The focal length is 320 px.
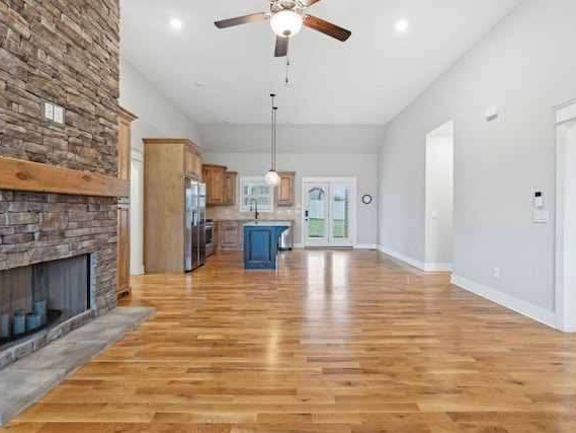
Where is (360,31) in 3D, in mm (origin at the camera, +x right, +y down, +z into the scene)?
(943, -2376, 4086)

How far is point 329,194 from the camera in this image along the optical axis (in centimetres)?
1004

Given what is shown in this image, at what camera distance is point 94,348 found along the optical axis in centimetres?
253

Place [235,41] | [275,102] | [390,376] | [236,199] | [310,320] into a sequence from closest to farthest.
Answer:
1. [390,376]
2. [310,320]
3. [235,41]
4. [275,102]
5. [236,199]

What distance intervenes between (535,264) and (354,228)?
6.63m

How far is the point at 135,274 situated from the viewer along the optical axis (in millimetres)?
5657

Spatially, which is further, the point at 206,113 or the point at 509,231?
the point at 206,113

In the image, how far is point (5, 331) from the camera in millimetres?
2320

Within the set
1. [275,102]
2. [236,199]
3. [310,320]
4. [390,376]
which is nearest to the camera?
[390,376]

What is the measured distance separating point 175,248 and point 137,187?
1.28 metres

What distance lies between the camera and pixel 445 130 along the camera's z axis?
5.58m

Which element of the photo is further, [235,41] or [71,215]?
[235,41]

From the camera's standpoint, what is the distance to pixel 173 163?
5.83 meters

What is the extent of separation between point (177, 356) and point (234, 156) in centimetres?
810

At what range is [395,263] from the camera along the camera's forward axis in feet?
23.2

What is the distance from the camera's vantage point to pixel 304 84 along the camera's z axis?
19.3ft

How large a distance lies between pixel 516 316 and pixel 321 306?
213 centimetres

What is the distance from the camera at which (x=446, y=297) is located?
13.8 ft

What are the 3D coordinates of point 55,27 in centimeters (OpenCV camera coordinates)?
(-187, -152, 261)

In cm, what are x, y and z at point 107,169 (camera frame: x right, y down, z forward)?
(-191, -50, 343)

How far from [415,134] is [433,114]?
934 millimetres

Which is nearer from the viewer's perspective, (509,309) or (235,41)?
(509,309)

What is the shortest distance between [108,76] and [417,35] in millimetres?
3780
